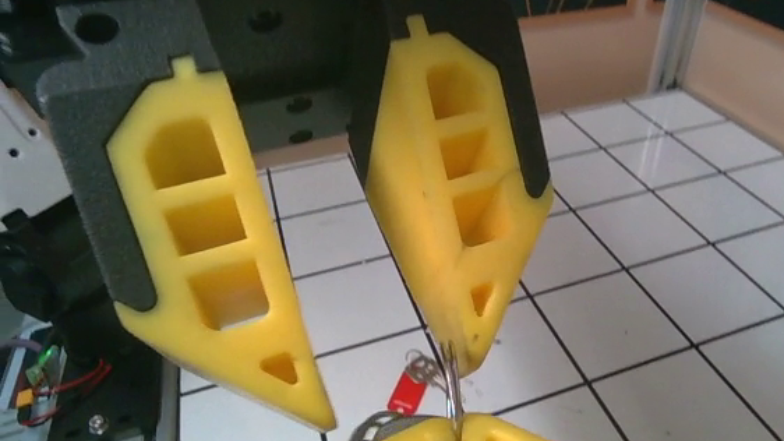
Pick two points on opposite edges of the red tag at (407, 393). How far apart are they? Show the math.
Physical size ≈ 2.5 cm
Endpoints: (399, 411), (414, 381)
Apparent size = sqrt((414 - 399)^2 + (411 - 381)^2) = 34 px
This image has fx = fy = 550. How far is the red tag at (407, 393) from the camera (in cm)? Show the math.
Depth = focal length * physical size / apparent size = 550 * 2.5 / 34 = 40.4 cm
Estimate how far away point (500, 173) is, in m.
0.106
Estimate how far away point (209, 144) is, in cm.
9.3
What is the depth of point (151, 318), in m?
0.085
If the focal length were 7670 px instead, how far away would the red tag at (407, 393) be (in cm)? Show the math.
Depth = focal length * physical size / apparent size = 7670 * 2.5 / 34 = 564.0 cm
